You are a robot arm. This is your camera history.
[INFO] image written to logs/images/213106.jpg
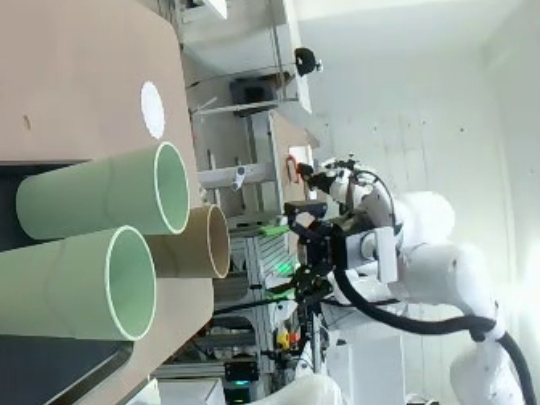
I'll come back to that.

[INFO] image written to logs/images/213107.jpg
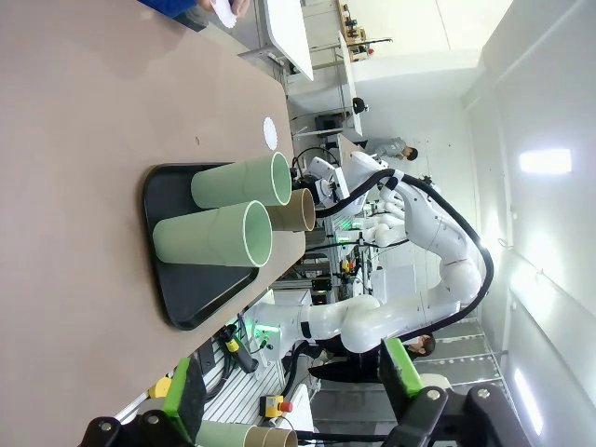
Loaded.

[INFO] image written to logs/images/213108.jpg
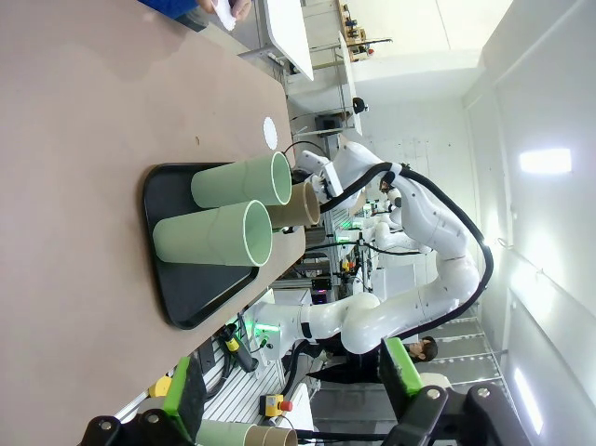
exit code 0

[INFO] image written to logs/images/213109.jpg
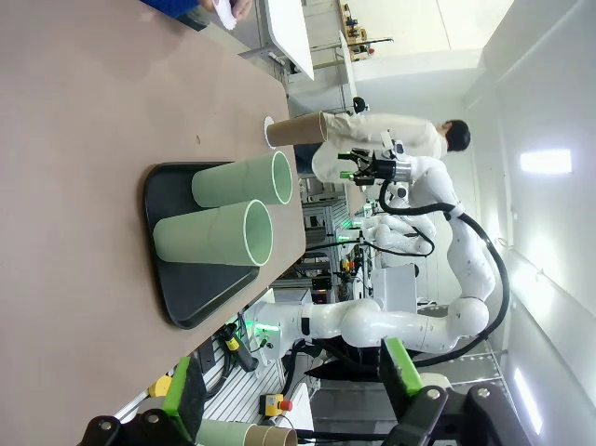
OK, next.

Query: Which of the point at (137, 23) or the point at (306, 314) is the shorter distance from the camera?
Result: the point at (137, 23)
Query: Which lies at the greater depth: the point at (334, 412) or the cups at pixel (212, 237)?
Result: the point at (334, 412)
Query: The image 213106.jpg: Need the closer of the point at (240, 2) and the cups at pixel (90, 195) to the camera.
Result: the cups at pixel (90, 195)
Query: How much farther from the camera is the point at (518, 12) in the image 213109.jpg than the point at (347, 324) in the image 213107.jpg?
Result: 1.68 m
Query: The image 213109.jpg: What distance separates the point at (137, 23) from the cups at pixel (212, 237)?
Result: approx. 0.37 m
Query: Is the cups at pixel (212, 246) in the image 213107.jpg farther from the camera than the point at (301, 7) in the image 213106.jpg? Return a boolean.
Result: false
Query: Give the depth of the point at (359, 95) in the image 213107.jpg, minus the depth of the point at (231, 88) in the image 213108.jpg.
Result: 3.70 m
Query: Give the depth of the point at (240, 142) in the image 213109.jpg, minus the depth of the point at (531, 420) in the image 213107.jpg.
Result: -1.80 m
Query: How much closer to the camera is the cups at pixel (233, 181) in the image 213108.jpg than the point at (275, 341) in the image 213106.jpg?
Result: 2.13 m
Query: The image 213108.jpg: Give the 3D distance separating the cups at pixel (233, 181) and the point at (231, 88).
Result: approx. 0.37 m
